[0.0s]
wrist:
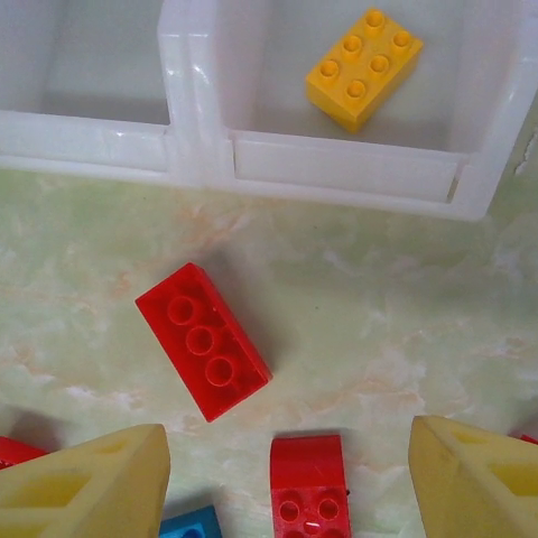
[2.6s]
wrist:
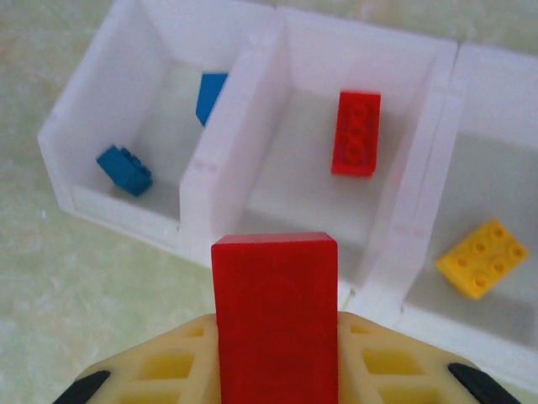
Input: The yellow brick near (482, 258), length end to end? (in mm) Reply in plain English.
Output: About 51 mm, I think.
